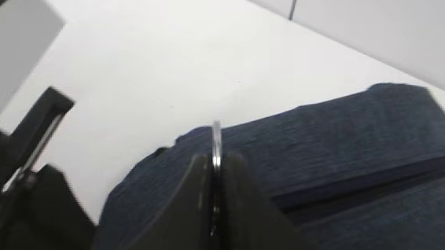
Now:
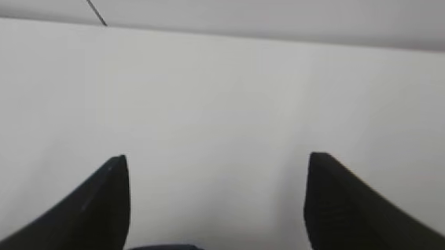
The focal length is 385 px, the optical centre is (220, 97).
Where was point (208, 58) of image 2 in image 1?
[376, 79]
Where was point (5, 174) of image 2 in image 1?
[191, 96]
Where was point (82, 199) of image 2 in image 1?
on the gripper
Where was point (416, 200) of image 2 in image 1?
out of view
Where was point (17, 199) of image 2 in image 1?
[203, 118]
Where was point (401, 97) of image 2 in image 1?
out of view
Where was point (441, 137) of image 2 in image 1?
out of view
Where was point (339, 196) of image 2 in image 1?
on the gripper
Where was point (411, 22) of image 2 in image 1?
out of view
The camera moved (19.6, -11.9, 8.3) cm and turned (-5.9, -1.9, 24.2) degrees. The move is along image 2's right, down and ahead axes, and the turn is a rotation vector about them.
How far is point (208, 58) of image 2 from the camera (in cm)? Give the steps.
Match in image 1: (376, 79)
Lens distortion: small
With the camera's turn undone = (376, 79) rotated by (5.9, 1.9, -24.2) degrees = (364, -28)
Shift in x = 364 - 208 = 156 px
Pixels from centre = 364 - 220 = 144 px
Depth = (focal length * move right - pixels from centre * move ahead) / shift = (385 * 19.6 - 144 * 8.3) / 156 = (7546 - 1195.2) / 156 = 6350.8 / 156 = 40.7 cm
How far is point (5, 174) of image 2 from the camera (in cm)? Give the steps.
Match in image 1: (191, 96)
Lens distortion: small
With the camera's turn undone = (191, 96) rotated by (5.9, 1.9, -24.2) degrees = (197, 67)
Shift in x = 197 - 5 = 192 px
Pixels from centre = 197 - 220 = -23 px
Depth = (focal length * move right - pixels from centre * move ahead) / shift = (385 * 19.6 - (-23) * 8.3) / 192 = (7546 - (-190.9)) / 192 = 7736.9 / 192 = 40.3 cm
